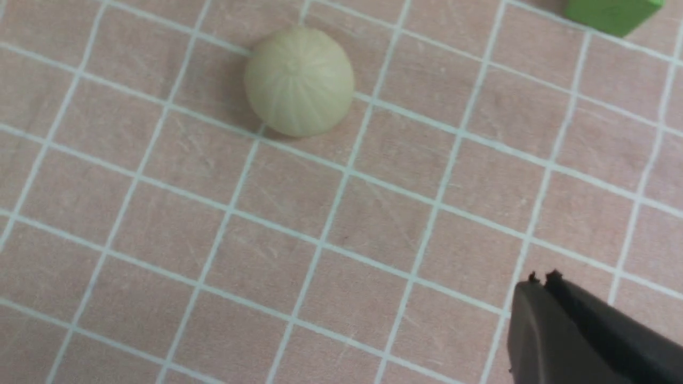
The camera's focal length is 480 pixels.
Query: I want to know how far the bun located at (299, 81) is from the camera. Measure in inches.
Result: about 8.6 in
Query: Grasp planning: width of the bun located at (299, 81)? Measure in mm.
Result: about 52 mm
